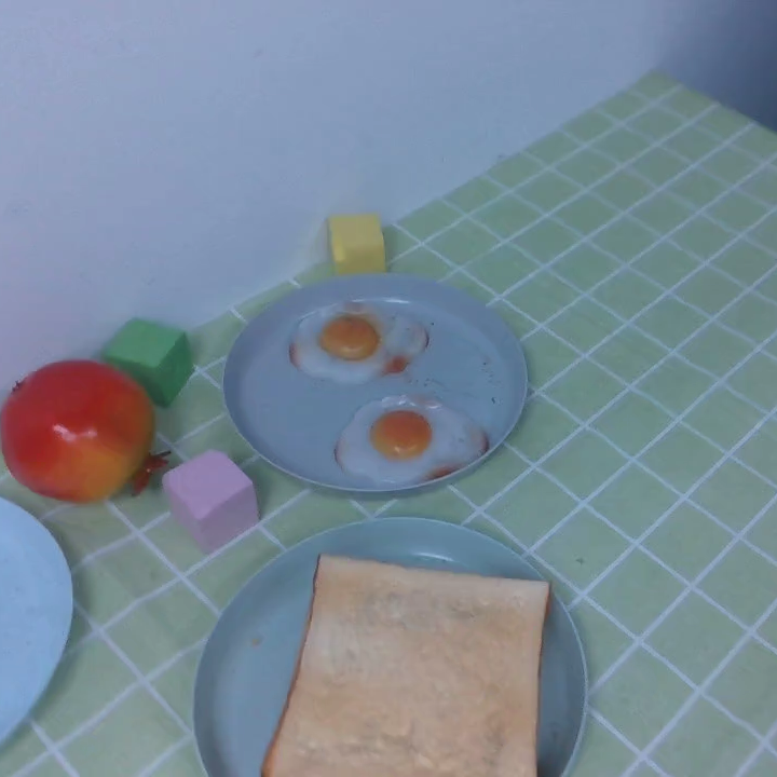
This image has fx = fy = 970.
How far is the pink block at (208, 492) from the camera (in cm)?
51.2
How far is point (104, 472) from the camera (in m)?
0.503
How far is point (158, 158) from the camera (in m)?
0.546
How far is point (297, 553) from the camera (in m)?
0.510
